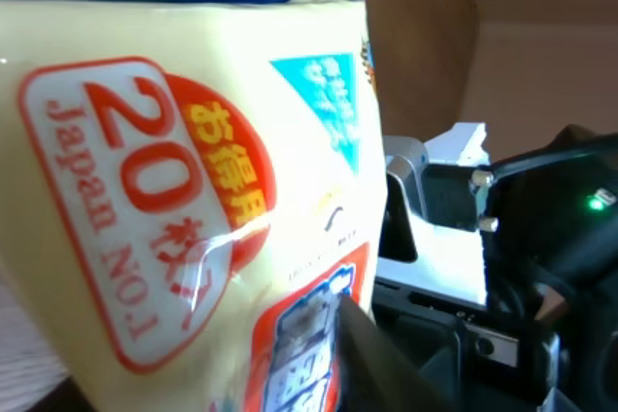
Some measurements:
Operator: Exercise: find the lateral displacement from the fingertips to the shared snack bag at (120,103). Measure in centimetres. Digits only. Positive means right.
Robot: -1.7
